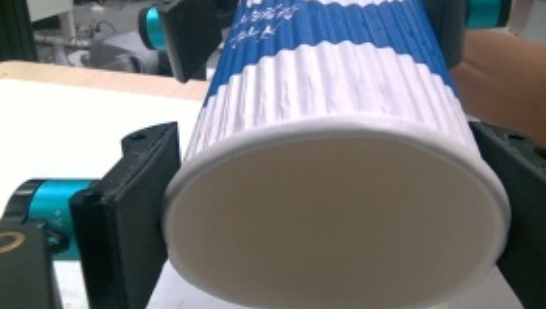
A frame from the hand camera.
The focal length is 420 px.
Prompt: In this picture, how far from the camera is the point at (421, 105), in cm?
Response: I'd say 7.0 centimeters.

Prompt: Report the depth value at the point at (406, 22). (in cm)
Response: 9.0 centimeters from the camera.

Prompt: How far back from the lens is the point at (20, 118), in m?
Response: It's 0.459 meters away.

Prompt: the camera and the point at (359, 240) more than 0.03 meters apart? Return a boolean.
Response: true

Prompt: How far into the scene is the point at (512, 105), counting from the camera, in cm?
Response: 30.7 centimeters.

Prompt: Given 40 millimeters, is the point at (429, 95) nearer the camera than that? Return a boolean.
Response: false

